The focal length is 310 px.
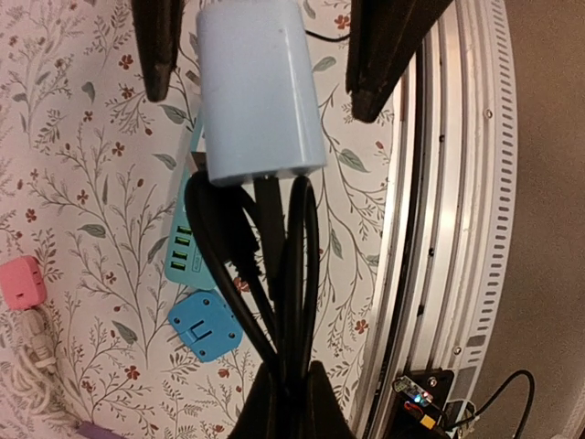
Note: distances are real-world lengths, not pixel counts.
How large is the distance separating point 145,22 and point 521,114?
1.339 ft

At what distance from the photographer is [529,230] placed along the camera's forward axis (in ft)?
1.012

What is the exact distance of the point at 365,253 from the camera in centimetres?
29.4

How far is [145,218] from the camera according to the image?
276 mm

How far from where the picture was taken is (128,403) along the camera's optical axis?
11.18 inches

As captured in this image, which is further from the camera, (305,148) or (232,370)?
(232,370)

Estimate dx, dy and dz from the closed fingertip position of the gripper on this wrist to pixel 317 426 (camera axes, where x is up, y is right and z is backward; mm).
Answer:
(5, 6, 33)

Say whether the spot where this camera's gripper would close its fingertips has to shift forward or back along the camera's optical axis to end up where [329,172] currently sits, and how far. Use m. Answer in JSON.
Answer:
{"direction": "forward", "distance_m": 0.194}

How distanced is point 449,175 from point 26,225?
1.534ft

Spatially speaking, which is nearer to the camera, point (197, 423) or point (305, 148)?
point (305, 148)

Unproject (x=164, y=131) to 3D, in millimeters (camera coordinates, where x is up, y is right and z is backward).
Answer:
(79, -119, -273)

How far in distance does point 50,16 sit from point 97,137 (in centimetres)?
19.4

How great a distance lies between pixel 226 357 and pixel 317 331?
9.6cm

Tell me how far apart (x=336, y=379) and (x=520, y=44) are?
480mm

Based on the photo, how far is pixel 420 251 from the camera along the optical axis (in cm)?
29.9

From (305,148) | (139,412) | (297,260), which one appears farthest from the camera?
(139,412)

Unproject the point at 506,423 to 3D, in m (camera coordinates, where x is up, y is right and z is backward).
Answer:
(-0.325, 0.338, -0.328)

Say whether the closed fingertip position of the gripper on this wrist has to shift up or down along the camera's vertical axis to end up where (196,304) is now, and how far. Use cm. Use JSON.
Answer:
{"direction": "down", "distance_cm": 2.9}

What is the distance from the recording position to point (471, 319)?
0.308 m

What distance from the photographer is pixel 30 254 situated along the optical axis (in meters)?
0.267

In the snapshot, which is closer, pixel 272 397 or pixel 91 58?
pixel 272 397

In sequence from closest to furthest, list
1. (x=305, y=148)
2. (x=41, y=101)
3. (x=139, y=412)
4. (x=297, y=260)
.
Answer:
(x=305, y=148), (x=297, y=260), (x=41, y=101), (x=139, y=412)

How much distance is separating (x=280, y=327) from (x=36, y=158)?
342 millimetres

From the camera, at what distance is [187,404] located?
0.949ft

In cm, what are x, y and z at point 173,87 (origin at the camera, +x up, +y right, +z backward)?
(12.3, -11.3, -27.1)

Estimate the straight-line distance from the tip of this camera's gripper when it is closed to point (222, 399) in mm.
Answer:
258

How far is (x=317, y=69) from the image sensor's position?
28.0 centimetres
